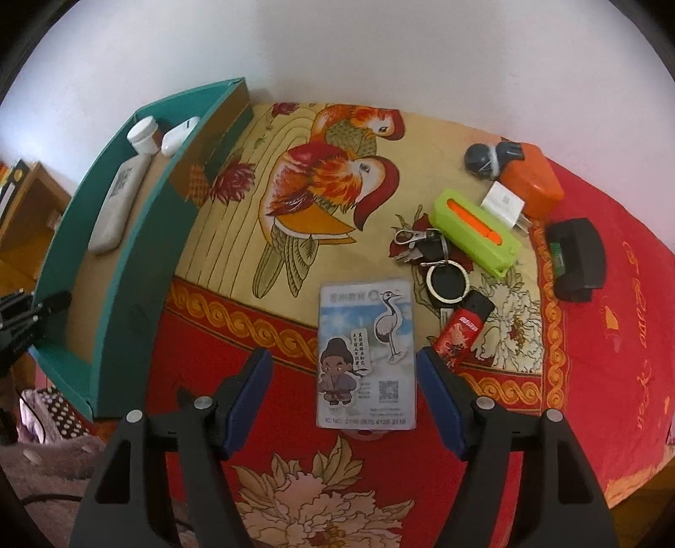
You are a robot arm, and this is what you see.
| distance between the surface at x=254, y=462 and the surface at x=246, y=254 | 0.14 m |
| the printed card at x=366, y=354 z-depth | 0.14 m |
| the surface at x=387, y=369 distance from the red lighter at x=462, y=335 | 0.05 m |
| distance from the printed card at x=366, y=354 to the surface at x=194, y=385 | 0.11 m |
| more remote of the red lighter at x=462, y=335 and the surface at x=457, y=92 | The surface at x=457, y=92 |
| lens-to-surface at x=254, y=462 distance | 0.12 m |
